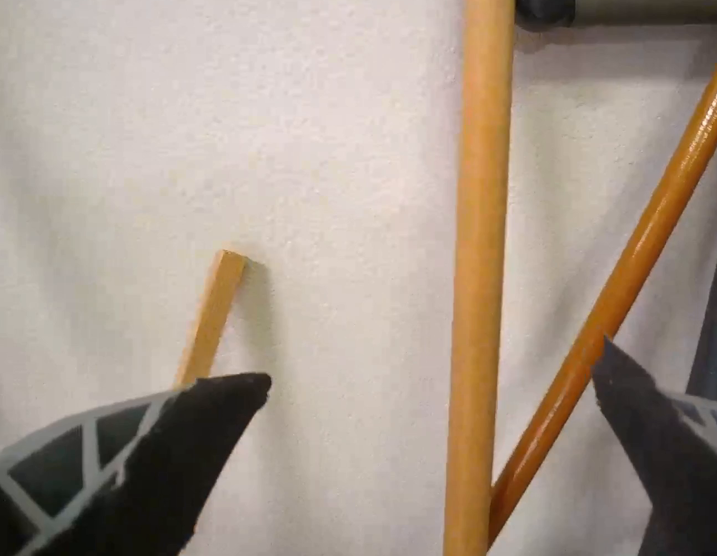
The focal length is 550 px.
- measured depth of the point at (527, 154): 0.386 m
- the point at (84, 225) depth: 0.425 m
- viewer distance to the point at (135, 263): 0.439 m
